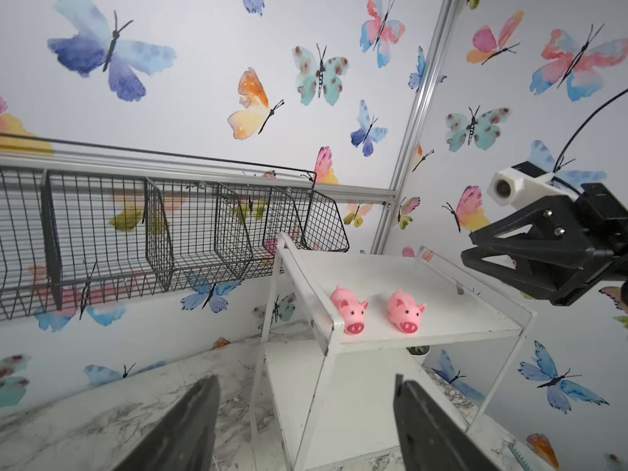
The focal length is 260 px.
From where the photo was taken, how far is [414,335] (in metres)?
0.277

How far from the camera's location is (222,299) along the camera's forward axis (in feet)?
1.974

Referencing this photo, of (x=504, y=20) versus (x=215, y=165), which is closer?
(x=215, y=165)

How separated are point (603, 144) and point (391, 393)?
596 millimetres

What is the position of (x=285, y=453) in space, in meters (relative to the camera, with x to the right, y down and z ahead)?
(-0.035, 0.245, 0.312)

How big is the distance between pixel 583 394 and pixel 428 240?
442mm

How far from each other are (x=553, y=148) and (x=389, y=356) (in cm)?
53.5

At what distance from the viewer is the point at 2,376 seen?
0.389 m

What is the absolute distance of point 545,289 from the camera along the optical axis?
0.790 feet

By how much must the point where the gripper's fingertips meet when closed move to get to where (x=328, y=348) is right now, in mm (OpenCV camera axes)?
(16, 42, 138)

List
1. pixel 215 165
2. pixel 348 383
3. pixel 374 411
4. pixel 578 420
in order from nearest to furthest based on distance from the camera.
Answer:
pixel 374 411 → pixel 348 383 → pixel 215 165 → pixel 578 420

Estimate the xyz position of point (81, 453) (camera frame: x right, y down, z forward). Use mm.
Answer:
(-355, 312, 383)

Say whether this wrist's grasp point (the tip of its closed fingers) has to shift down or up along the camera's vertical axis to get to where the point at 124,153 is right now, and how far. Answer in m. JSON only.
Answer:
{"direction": "up", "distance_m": 0.167}

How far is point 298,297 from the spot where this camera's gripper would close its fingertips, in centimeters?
21.1

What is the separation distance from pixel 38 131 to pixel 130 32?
169 millimetres

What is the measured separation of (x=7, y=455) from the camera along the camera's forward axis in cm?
36.0

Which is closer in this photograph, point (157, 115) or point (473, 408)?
point (157, 115)

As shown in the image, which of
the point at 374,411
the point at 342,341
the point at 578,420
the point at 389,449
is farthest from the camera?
the point at 578,420

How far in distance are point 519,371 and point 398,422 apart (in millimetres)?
784

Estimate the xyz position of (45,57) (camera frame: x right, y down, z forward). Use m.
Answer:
(-0.323, -0.200, 0.309)

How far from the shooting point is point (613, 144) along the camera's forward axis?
0.517m

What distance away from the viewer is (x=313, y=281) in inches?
11.19

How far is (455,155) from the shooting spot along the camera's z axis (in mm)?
719

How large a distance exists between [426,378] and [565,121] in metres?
0.562

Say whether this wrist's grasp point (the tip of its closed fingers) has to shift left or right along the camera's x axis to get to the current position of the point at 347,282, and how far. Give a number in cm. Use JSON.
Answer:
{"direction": "right", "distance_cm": 4.7}

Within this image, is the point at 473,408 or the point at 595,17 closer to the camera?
the point at 595,17

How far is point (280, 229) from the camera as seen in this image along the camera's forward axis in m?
0.599
